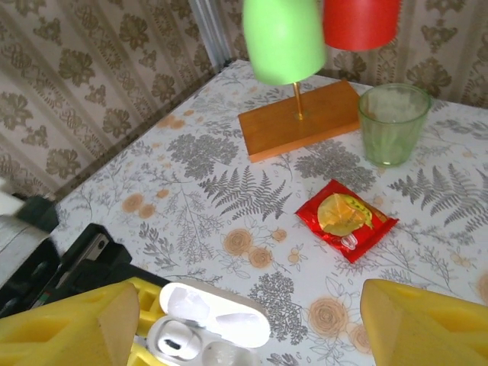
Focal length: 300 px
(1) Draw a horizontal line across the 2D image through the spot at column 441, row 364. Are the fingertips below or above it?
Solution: Above
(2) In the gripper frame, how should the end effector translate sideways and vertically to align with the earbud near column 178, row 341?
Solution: 3.4 centimeters to the left / 6.2 centimeters down
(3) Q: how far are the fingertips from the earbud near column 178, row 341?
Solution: 7.7 centimeters
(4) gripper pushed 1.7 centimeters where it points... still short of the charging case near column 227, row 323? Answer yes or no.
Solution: Yes
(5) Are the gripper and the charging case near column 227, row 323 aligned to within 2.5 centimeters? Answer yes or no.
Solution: No
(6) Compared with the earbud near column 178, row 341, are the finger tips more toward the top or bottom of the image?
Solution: Top
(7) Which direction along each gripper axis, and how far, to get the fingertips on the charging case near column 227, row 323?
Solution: 1.0 centimeters to the left / 5.6 centimeters down / 3.6 centimeters forward
